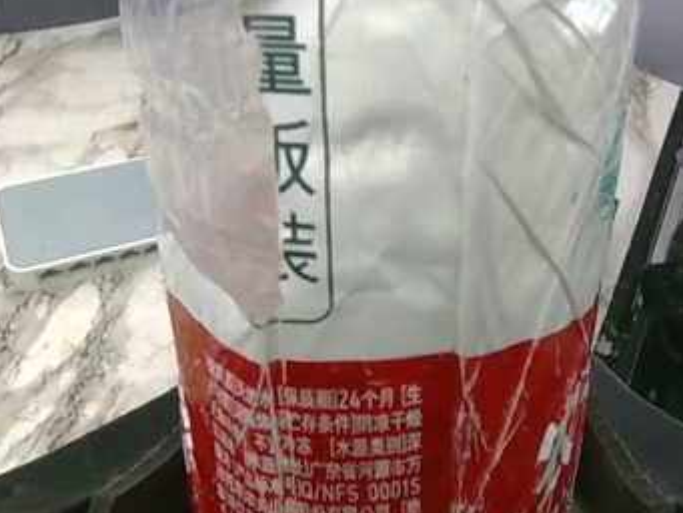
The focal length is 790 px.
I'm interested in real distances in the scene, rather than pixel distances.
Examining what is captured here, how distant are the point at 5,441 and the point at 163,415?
0.373 metres

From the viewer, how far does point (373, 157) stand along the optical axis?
0.207ft

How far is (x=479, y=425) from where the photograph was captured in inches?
2.89

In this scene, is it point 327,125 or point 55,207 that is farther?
point 55,207

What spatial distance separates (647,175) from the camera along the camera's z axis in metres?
0.592

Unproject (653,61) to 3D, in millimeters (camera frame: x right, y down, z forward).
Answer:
(293, -184, 706)

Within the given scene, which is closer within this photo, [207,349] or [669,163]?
[207,349]

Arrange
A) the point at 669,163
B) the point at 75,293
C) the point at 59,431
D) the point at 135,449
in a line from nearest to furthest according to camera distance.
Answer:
the point at 135,449 < the point at 59,431 < the point at 75,293 < the point at 669,163

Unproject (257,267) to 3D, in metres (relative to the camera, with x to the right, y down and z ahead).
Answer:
(-0.007, 0.001, 0.068)

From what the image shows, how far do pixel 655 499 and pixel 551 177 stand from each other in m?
0.031

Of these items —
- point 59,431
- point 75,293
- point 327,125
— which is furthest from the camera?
point 75,293

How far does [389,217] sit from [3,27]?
0.630 metres

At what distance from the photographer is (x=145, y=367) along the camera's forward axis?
46.7 centimetres

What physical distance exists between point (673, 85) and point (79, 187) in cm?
48.8

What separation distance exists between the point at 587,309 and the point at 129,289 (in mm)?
446

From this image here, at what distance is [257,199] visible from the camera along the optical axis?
0.066 m

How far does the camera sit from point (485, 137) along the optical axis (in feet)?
0.212

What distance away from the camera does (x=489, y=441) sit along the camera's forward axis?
0.074m

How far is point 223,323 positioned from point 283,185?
1.5cm

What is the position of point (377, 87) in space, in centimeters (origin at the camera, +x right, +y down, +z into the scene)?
(0.3, -1.3, 6.2)

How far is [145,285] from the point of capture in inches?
19.65

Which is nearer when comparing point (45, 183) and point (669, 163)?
point (45, 183)

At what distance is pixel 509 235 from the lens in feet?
0.225
